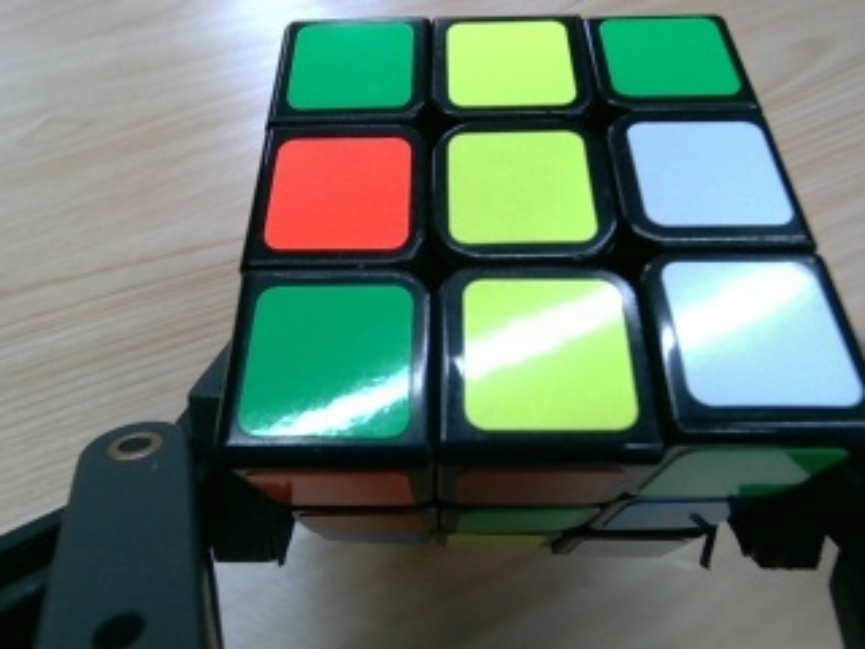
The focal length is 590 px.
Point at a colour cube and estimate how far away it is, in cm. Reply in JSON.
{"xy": [550, 369], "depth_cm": 6.1}
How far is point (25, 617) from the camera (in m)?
0.064
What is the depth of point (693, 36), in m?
0.084
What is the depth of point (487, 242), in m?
0.069
